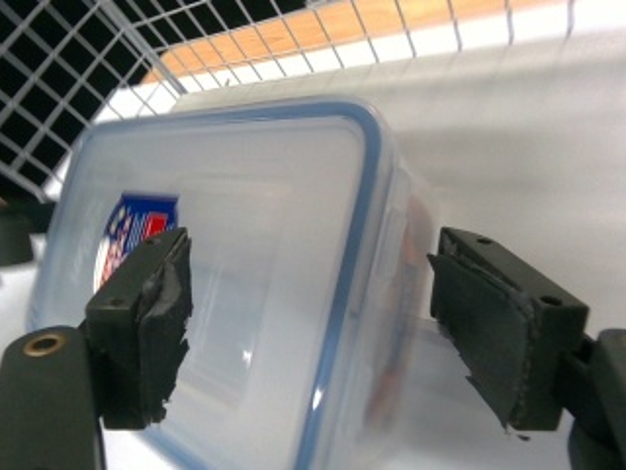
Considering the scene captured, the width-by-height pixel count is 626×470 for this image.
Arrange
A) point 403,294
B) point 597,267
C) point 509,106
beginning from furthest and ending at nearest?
1. point 509,106
2. point 403,294
3. point 597,267

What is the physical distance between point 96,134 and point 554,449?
0.24 meters

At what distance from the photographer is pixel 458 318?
0.10 meters

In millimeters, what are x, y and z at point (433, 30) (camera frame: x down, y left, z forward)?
(-117, -68, 248)

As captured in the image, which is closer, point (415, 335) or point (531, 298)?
point (531, 298)

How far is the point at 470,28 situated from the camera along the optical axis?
23.8cm

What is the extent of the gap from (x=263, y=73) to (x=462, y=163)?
0.19 meters

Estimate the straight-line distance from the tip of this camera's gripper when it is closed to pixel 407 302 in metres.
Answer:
0.08

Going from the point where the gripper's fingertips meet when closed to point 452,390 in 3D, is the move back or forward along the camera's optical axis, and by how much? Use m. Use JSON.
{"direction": "forward", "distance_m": 0.052}

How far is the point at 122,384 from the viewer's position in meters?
0.07

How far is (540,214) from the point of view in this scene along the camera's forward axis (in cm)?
17.1

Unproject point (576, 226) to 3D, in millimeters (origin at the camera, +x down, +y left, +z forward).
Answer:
(-3, -95, 162)

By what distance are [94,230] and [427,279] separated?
6.25 inches

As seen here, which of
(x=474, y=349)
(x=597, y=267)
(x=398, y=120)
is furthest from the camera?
(x=398, y=120)

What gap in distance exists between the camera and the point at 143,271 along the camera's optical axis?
0.08 metres

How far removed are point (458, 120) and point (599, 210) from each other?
7.6 centimetres

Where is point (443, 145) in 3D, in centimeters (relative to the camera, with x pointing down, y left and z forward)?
(-4.3, -6.2, 21.0)

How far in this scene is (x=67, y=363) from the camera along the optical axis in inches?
2.37

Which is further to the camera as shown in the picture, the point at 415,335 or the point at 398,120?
the point at 398,120

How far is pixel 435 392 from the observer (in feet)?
0.55

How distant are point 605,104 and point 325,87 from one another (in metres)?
0.15

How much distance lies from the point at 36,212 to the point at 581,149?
27.3 centimetres

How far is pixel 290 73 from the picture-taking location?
0.31 metres

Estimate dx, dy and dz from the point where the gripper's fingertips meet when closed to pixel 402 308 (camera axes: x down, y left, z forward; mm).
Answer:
(24, -37, 66)

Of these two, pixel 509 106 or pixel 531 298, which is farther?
pixel 509 106

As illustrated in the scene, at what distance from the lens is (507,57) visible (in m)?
0.22

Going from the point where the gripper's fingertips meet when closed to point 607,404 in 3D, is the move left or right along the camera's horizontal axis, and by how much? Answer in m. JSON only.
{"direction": "right", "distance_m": 0.041}
